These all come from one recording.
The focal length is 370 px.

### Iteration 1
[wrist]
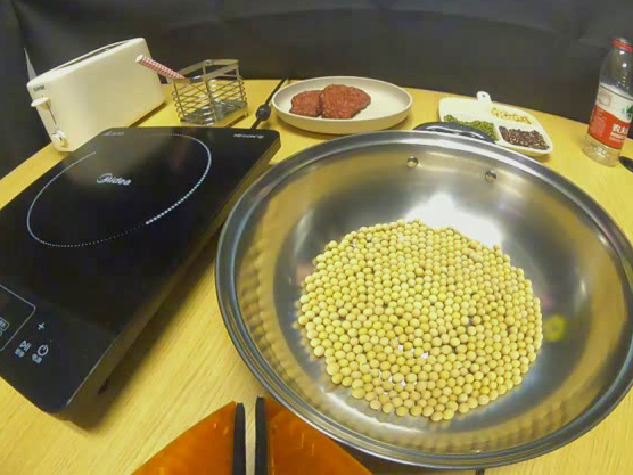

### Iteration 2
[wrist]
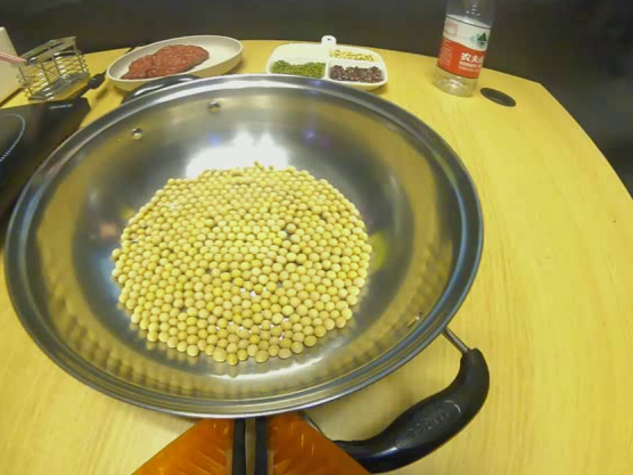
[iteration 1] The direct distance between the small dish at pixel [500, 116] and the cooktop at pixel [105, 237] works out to 57 centimetres.
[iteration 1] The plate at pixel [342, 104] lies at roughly 52 centimetres from the camera.
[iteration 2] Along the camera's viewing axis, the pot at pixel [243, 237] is 24 centimetres out.
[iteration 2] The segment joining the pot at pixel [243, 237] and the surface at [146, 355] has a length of 11 centimetres.
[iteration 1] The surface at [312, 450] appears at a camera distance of 10 centimetres.
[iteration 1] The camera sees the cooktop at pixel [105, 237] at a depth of 25 centimetres.
